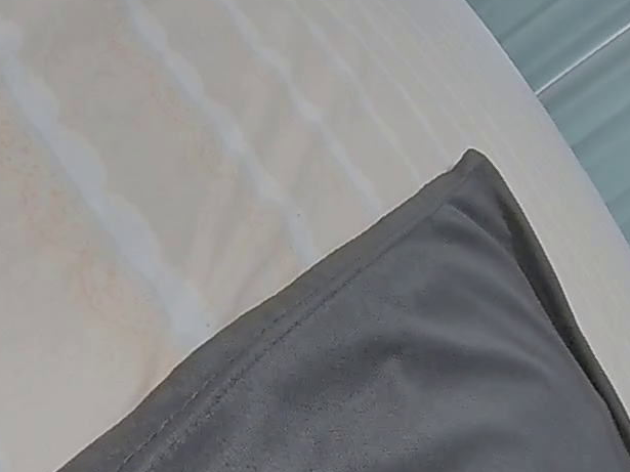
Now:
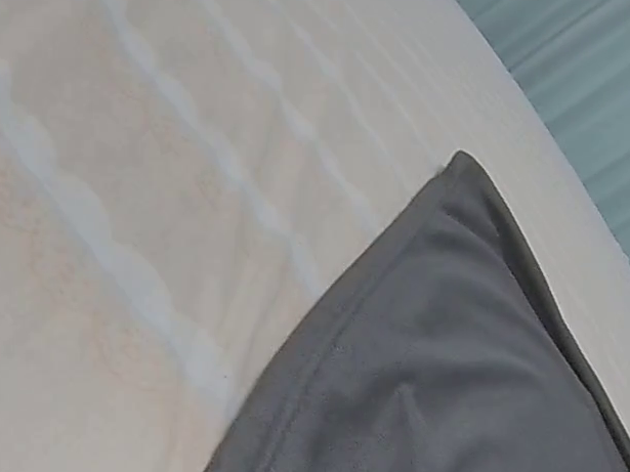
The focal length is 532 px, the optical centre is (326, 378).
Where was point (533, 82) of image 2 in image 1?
[556, 104]
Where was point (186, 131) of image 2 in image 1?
[190, 103]
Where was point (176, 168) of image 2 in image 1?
[177, 134]
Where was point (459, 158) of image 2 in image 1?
[470, 156]
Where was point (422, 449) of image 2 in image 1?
[415, 423]
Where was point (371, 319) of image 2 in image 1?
[367, 291]
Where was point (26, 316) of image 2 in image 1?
[13, 249]
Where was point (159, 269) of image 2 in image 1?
[150, 221]
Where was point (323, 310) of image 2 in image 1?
[316, 276]
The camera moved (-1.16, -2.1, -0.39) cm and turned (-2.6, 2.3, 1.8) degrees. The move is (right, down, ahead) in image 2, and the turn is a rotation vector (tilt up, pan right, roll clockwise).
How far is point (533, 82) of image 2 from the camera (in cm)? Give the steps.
Match in image 1: (556, 104)
Lens distortion: too large to triangulate
Estimated depth ~ 140.2 cm
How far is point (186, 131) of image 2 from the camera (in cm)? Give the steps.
Match in image 1: (190, 103)
Lens distortion: too large to triangulate
Estimated depth ~ 19.2 cm
